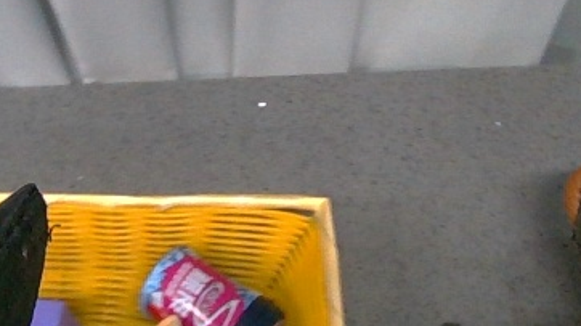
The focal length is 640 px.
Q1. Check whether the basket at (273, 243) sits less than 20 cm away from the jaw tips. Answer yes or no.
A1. No

